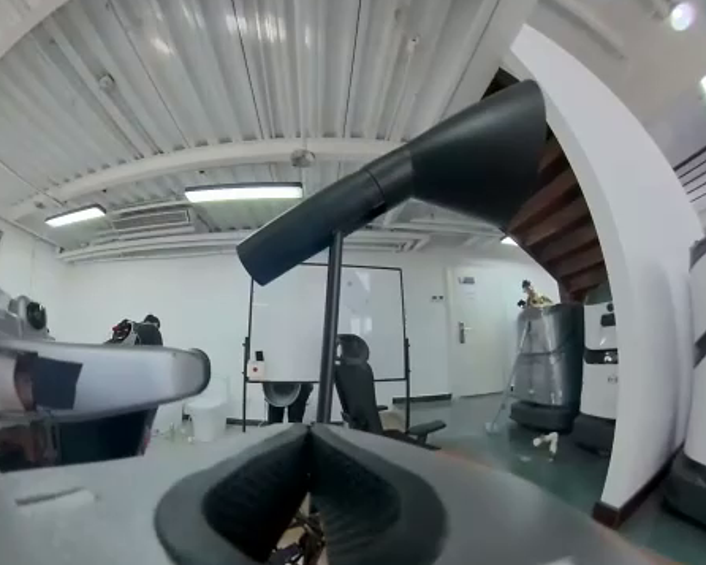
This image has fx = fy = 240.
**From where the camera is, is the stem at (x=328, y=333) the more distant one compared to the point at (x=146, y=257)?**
no

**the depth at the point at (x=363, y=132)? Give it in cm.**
207.1 cm

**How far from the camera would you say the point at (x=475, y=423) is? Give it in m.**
2.208 m

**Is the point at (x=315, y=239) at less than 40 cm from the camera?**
yes

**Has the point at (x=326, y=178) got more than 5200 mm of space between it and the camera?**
no

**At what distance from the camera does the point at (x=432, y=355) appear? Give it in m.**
3.419 m

